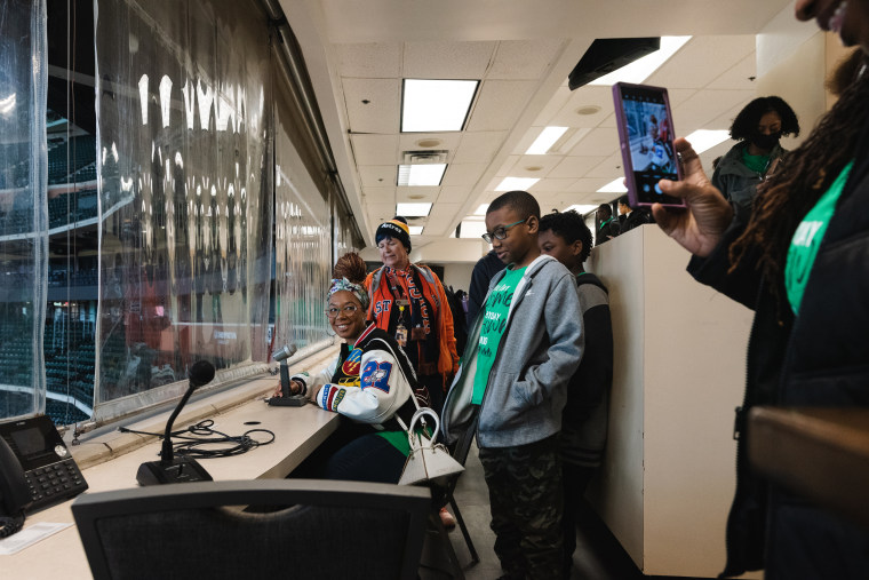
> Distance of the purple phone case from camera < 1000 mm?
yes
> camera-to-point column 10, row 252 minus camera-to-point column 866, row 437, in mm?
603
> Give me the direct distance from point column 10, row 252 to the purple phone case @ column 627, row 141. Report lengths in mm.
1043
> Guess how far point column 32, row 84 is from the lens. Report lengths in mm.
1045
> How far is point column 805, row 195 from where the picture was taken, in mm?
715
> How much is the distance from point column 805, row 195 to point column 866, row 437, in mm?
387
